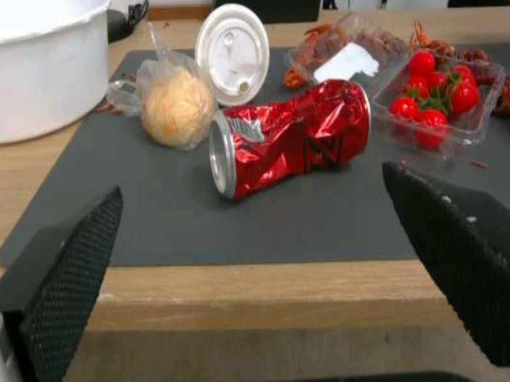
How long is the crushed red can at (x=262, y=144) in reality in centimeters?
14.0 centimetres

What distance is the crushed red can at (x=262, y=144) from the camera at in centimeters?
25.2 centimetres

